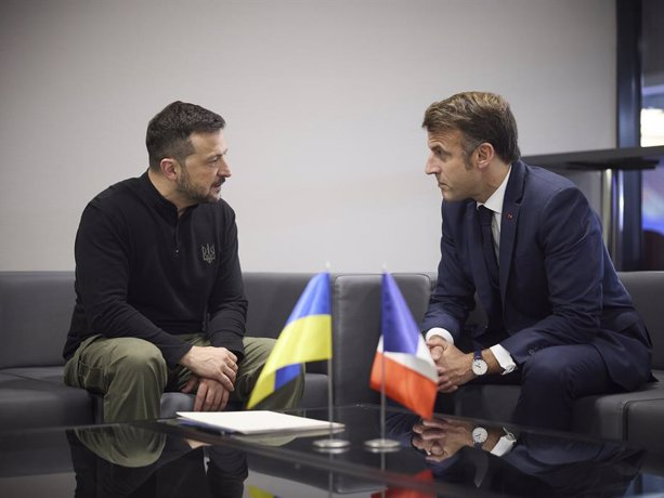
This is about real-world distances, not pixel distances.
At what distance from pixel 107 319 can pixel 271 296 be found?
76 centimetres

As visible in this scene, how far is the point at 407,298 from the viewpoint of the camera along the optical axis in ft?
10.8

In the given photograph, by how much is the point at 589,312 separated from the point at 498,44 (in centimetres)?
260

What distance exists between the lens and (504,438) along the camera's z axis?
1958mm

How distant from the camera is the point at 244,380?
3.00 m

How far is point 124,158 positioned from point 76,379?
3.93 ft

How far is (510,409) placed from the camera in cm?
283

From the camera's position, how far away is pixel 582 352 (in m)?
2.70

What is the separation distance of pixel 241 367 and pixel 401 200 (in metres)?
1.78

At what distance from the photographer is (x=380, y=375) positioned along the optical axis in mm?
1794

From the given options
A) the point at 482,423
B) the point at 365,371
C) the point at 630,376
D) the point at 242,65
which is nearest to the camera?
the point at 482,423

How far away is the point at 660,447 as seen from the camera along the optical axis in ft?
7.95

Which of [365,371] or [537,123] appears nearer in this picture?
[365,371]

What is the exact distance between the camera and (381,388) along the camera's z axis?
5.87 ft

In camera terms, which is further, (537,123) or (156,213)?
(537,123)

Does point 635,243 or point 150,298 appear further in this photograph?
point 635,243

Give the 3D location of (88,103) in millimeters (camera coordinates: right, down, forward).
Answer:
(-947, -566, 3808)

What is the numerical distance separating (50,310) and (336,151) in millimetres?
1570

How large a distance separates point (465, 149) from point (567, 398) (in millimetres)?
790

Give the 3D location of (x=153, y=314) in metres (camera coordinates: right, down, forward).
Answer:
(-0.56, 0.21, 3.07)

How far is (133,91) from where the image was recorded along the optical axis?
3.89 metres

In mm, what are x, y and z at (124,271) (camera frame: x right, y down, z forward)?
(-623, 67, 2935)

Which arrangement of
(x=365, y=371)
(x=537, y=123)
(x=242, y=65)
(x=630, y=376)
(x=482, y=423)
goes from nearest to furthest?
(x=482, y=423) < (x=630, y=376) < (x=365, y=371) < (x=242, y=65) < (x=537, y=123)
